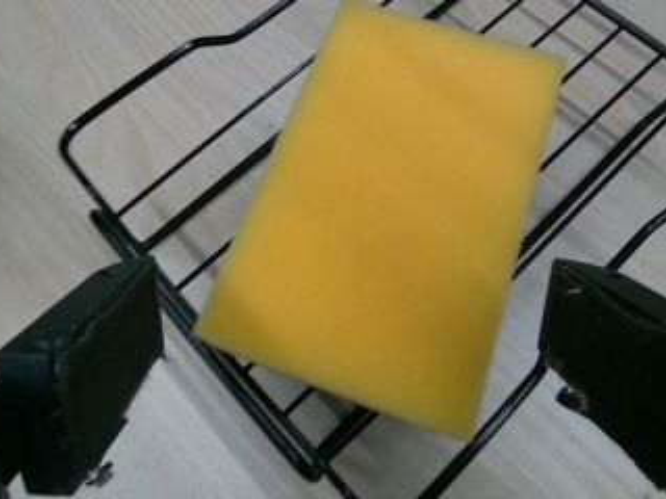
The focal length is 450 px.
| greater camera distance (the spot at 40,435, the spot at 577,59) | The spot at 577,59. |
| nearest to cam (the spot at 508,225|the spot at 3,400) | The spot at 3,400. |
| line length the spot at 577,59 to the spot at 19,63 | 26.5 centimetres. |
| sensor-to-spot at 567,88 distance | 20.5 centimetres. |
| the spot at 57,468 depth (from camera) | 6.1 centimetres. |
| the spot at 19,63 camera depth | 21.3 centimetres. |
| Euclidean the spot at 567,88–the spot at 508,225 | 12.5 centimetres. |
